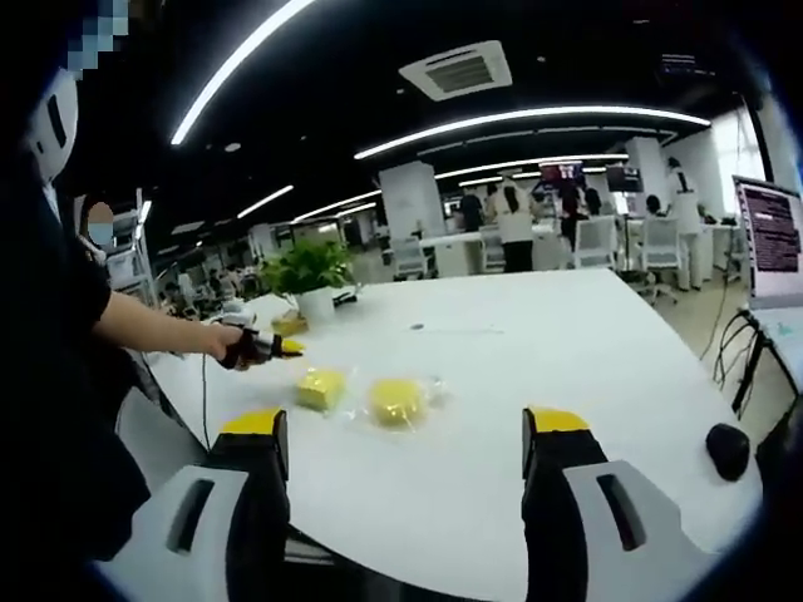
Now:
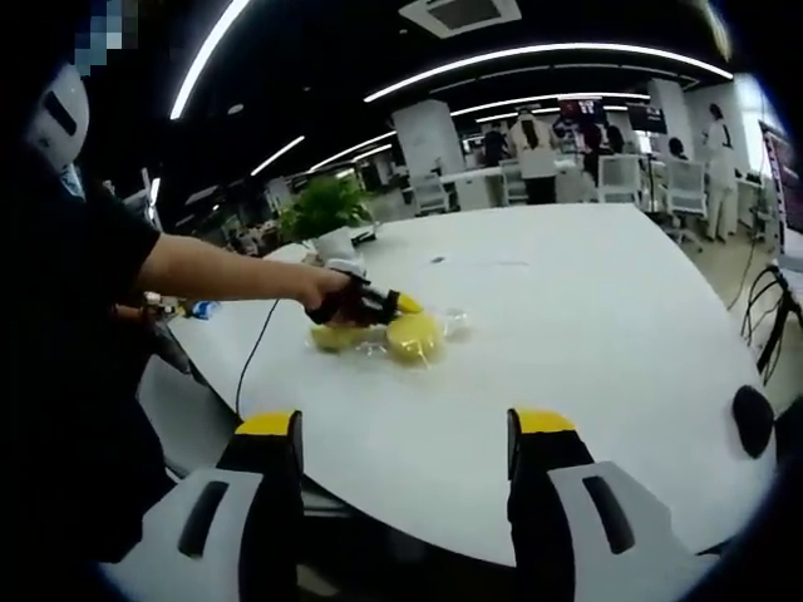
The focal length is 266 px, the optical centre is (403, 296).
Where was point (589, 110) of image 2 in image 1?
[568, 175]
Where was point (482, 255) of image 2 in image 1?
[460, 323]
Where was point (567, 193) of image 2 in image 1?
[544, 259]
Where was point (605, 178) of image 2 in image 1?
[581, 242]
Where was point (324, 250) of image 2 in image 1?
[306, 308]
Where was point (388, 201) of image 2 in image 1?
[367, 259]
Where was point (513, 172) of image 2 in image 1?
[492, 238]
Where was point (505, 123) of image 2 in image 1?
[486, 188]
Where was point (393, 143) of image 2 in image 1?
[377, 202]
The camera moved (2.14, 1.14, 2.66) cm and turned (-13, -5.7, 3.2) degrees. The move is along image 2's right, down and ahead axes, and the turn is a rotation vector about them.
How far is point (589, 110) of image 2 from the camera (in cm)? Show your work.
Match in image 1: (568, 175)
Lens distortion: too large to triangulate
Estimated depth ≈ 192.6 cm
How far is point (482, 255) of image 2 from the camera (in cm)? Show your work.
Match in image 1: (460, 323)
Lens distortion: small
Without the rotation = (460, 323) rotated by (13, 5.7, -3.2) degrees = (489, 258)
Parallax in x = 489 − 482 = 7 px, too small to triangulate
Estimated depth ≈ 66.5 cm
